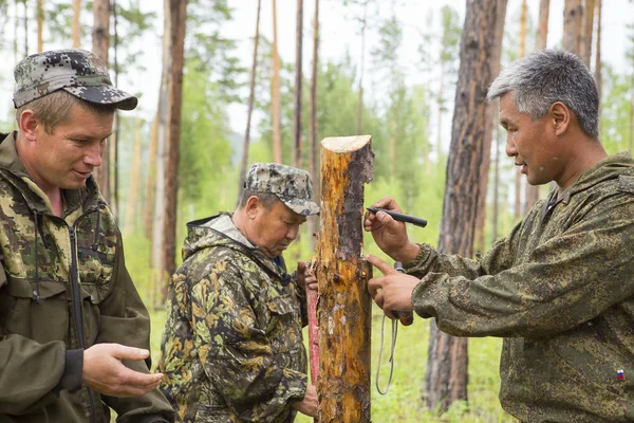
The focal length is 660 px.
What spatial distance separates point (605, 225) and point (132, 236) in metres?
16.0

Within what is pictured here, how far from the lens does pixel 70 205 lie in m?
2.42

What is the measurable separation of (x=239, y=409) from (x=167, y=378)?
424 mm

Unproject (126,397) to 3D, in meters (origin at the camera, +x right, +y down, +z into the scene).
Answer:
(-0.68, 0.66, 2.34)

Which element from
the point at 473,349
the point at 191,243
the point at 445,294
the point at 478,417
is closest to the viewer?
the point at 445,294

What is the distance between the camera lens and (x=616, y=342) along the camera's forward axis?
2.54 metres

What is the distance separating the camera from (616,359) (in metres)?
2.53

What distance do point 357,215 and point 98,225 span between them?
112 cm

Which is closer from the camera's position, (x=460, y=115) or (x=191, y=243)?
(x=191, y=243)

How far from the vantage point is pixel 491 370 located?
28.2 ft

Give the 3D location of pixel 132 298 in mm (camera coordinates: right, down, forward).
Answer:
(-748, 353, 2660)

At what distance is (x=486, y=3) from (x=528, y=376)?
453 centimetres

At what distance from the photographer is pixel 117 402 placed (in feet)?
8.48

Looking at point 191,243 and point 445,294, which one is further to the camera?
point 191,243

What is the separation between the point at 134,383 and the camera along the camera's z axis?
2.12 metres

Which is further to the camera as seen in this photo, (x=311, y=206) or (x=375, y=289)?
(x=311, y=206)

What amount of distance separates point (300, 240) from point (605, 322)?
15.4 m

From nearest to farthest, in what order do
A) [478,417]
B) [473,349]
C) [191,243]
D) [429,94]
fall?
[191,243], [478,417], [473,349], [429,94]

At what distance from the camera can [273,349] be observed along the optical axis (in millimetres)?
3529

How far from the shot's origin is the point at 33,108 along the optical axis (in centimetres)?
225

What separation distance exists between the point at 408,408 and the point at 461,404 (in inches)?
20.9

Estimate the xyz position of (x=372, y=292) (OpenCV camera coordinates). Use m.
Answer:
(0.25, 0.37, 2.99)

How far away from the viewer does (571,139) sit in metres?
2.79
